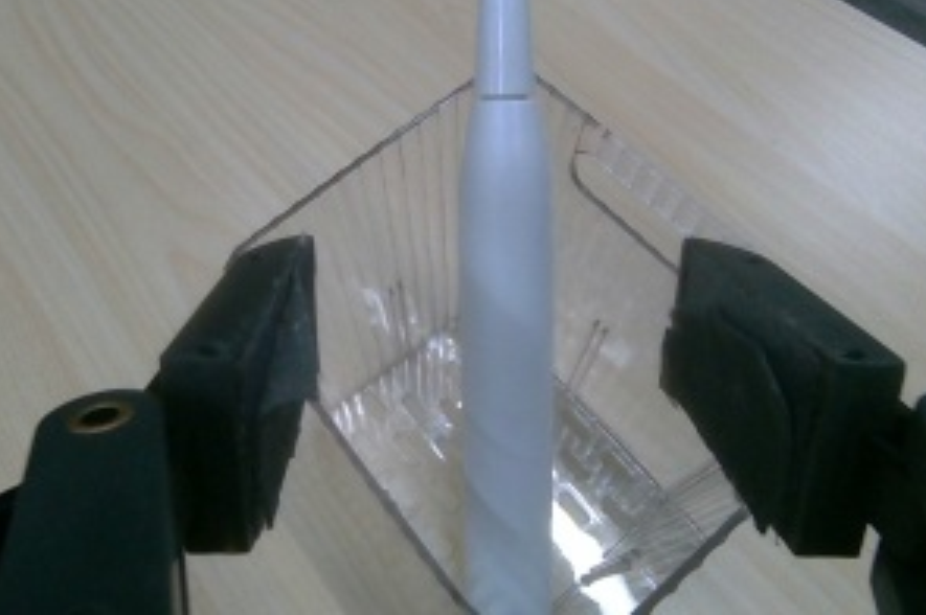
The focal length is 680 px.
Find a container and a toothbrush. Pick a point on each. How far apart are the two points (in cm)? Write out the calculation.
Container: at (375, 218), depth ≈ 18.4 cm
Toothbrush: at (506, 252), depth ≈ 16.2 cm
Gap across the image ≈ 3.4 cm
Depth gap = 18.4 - 16.2 = 2.2 cm
Straight-line distance = √(gap across the image² + depth gap²) = √(3.4² + 2.2²) = 4.0 cm
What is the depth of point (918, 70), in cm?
33.9
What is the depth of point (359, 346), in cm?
22.4
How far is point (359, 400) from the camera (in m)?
0.246
